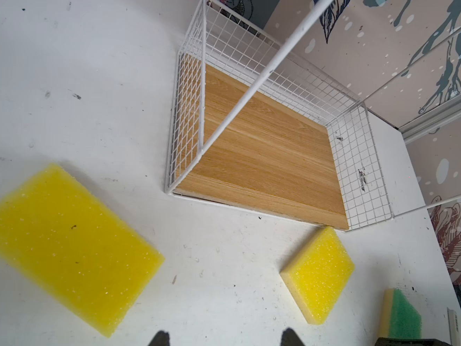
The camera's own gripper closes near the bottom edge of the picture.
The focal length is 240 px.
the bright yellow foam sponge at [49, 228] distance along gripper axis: 8.4 cm
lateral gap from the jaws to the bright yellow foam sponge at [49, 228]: 12.4 cm left
